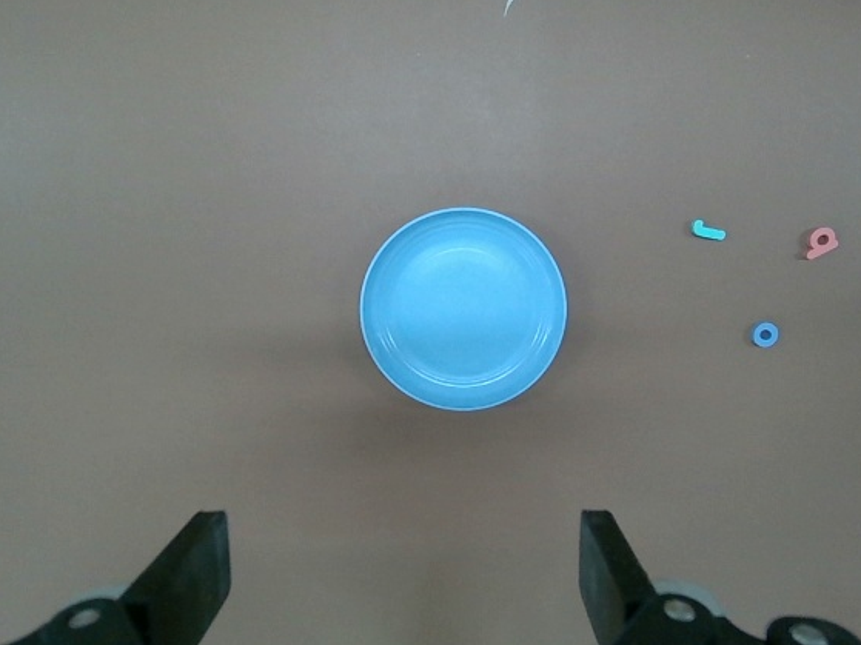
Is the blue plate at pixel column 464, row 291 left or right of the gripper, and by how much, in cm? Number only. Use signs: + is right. +3
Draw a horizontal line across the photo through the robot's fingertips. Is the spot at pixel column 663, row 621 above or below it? below
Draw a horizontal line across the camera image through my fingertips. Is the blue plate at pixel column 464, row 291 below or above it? above
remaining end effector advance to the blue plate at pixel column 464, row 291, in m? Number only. 0.43
